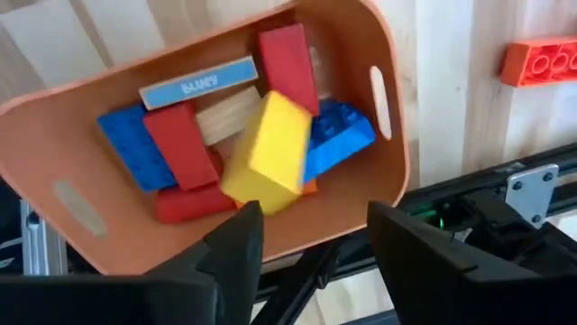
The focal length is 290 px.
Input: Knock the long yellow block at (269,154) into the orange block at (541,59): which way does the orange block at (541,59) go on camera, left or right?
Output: right
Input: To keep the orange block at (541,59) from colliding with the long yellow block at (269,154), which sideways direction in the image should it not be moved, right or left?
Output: left
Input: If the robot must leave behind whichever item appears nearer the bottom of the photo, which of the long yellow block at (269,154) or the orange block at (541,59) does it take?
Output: the orange block
